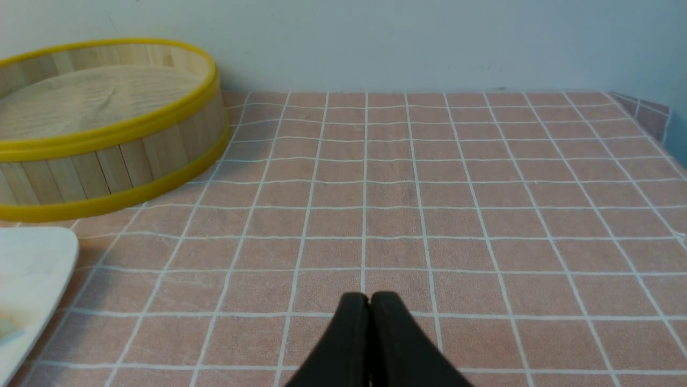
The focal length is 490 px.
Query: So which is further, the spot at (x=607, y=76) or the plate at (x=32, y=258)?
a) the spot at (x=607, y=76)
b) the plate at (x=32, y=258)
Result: a
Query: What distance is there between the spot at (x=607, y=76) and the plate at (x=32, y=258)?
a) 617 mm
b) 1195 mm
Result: a
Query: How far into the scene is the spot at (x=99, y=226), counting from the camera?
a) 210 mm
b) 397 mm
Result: b
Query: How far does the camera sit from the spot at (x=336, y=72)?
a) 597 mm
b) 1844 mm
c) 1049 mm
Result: a
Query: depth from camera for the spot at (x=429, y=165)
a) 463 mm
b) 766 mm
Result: a
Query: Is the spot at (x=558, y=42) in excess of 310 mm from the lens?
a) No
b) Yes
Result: b
